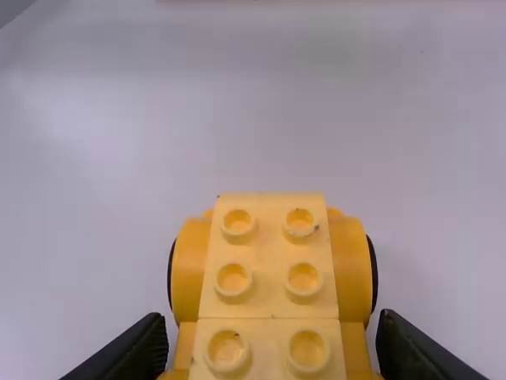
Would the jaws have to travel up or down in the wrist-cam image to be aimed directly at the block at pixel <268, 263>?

The answer is up.

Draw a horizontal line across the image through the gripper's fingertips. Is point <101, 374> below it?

Yes.

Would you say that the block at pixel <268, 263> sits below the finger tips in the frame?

No.

